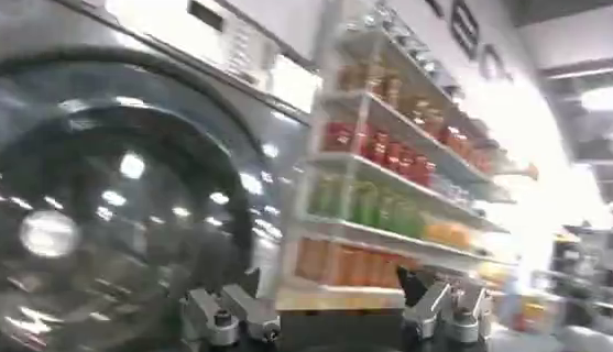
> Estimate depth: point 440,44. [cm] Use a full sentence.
Point 440,44 appears at a camera distance of 324.9 cm.
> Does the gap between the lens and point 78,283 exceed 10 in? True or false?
true
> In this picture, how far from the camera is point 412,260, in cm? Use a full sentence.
Seen from the camera, point 412,260 lies at a depth of 236.9 cm.
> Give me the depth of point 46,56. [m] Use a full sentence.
The estimated depth of point 46,56 from the camera is 0.483 m.
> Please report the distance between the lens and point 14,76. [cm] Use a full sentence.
The distance from the camera to point 14,76 is 46.5 cm.
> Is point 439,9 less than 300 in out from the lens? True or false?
true
